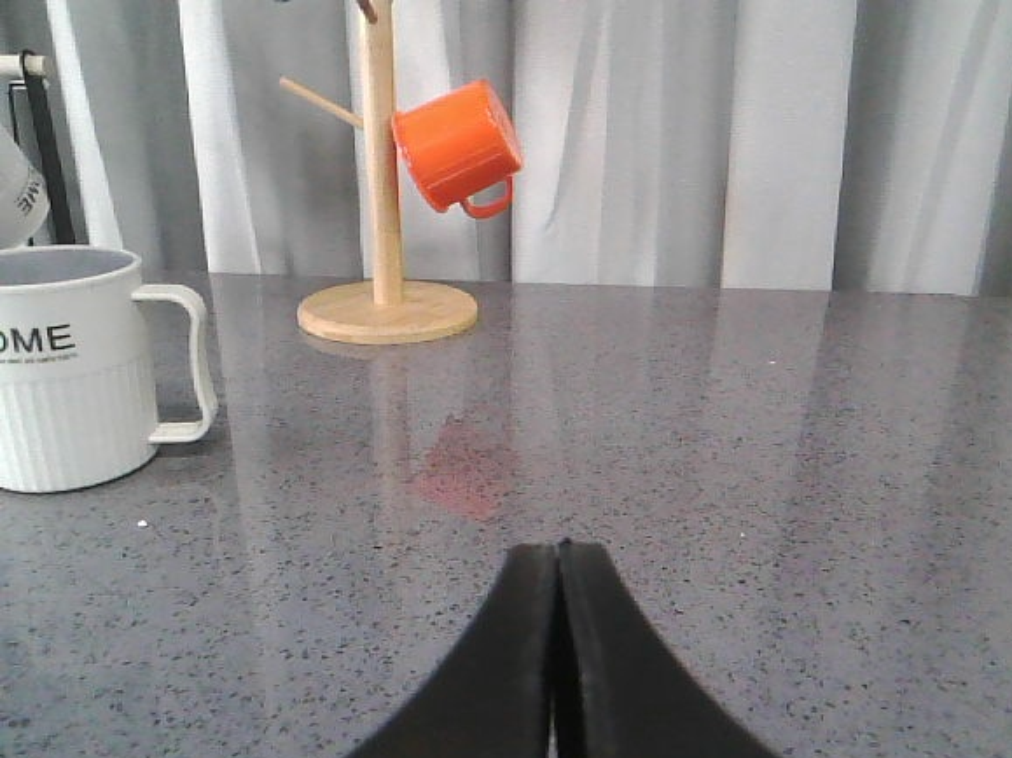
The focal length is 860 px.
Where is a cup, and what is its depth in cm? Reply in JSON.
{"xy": [79, 367], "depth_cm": 37.8}
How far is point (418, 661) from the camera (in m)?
0.29
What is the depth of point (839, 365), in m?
0.57
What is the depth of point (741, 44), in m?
0.68
